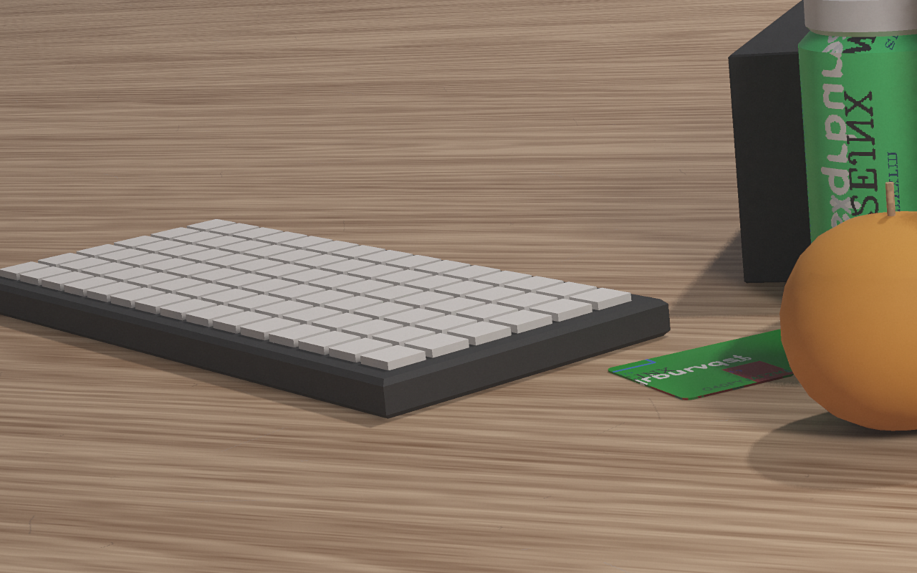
Q: Estimate depth: the card located at x=712, y=367. Use meters.
A: Looks like 0.851 meters.
Q: Estimate depth: the spot at pixel x=838, y=208. Use meters.
A: Looks like 0.883 meters.
Q: Estimate depth: the spot at pixel x=660, y=265. Use meters.
A: Looks like 1.018 meters.
Q: Estimate depth: the keyboard located at x=326, y=314. Use meters.
A: Looks like 0.915 meters.
Q: Estimate depth: the spot at pixel x=493, y=263. Use meters.
A: Looks like 1.053 meters.
Q: Estimate depth: the spot at pixel x=127, y=8. Use meters.
A: Looks like 2.282 meters.
Q: Between the spot at pixel x=496, y=103 and the spot at pixel x=436, y=316, which is further from where the shot was taken?
A: The farther one is the spot at pixel x=496, y=103.
Q: Judging from the image, how far is the spot at pixel x=493, y=263 from the spot at pixel x=496, y=103? Use meters.
A: That's roughly 0.453 meters.
